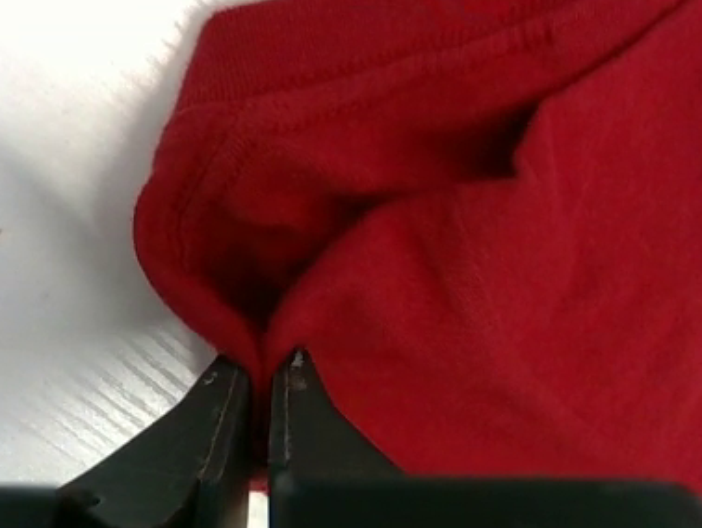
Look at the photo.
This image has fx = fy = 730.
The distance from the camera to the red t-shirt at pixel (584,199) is 7in.
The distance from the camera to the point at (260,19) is 6in.
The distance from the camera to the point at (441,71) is 6in.
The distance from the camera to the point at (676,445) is 9in.
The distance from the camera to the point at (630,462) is 9in.
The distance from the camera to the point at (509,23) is 6in.
